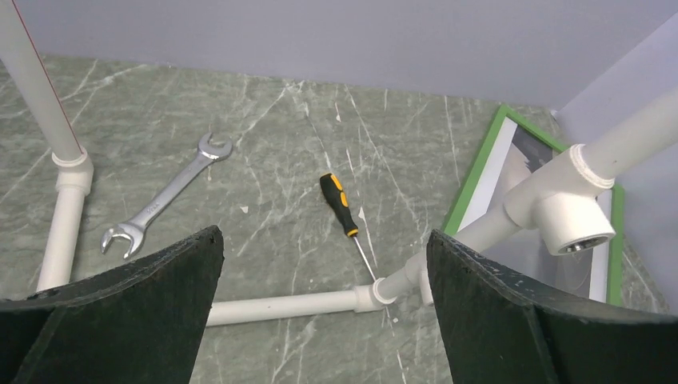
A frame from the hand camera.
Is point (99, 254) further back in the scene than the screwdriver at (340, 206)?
no

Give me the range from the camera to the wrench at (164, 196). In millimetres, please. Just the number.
454

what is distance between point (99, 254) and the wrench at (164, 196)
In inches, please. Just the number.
3.9

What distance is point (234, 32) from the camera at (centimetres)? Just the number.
54.9

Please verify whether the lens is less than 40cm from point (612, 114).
no

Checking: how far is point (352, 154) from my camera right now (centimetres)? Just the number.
59.9

